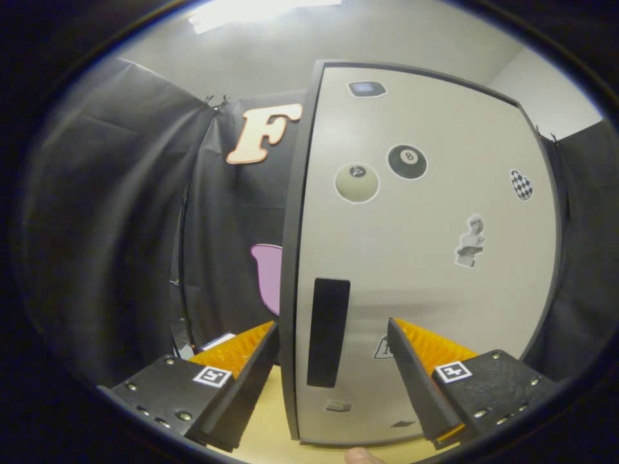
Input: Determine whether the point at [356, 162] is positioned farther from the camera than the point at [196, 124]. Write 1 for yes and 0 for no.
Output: 0
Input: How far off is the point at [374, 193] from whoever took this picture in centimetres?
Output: 17.3 cm
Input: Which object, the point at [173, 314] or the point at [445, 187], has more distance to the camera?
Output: the point at [173, 314]
